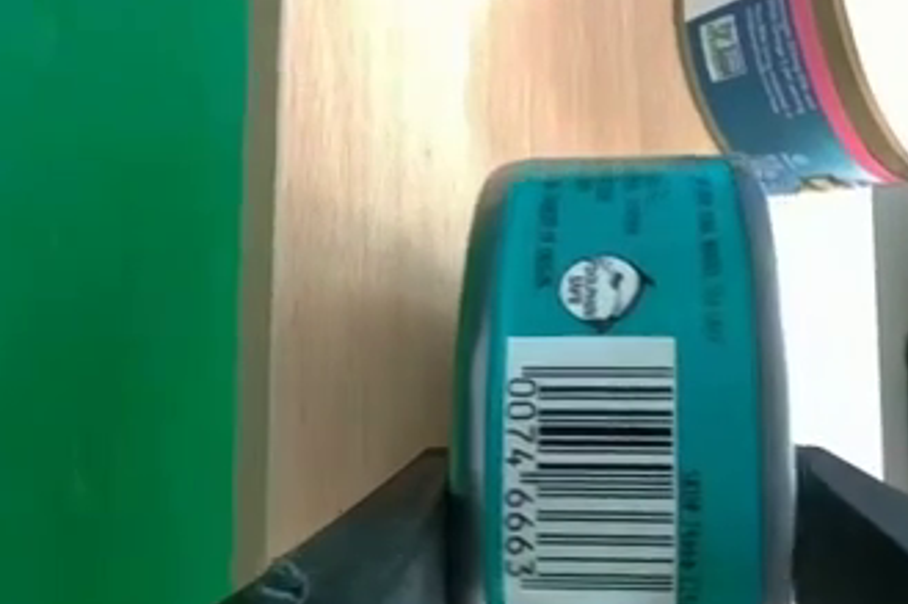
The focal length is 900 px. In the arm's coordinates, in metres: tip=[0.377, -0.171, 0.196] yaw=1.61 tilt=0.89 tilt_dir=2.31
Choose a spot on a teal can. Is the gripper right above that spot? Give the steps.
Teal can: at (619, 486)
Where the gripper would land: (108, 492)
Gap right in the picture ≈ -0.016 m, ignoring height (the point only appears right of the landing spot because of the viewpoint)
Gap up in the picture ≈ 0.001 m
Picture right, in the arm's axes = (cos(yaw), sin(yaw)) = (cos(1.61), sin(1.61)) = (-0.039, 0.999)
Picture up, in the arm's axes = (-sin(yaw), cos(yaw)) = (-0.999, -0.039)
Move = gap right × picture right + gap up × picture up = -0.016 × (-0.039, 0.999) + 0.001 × (-0.999, -0.039) = (0.000, -0.016) m
Target = tip + move = (0.377, -0.171) + (0.000, -0.016) = (0.377, -0.187) m
Distance to move = √(0.000² + (-0.016)²) = 0.016 m
Lined up (within 0.02 m)? 0.016 < 0.02, so yes
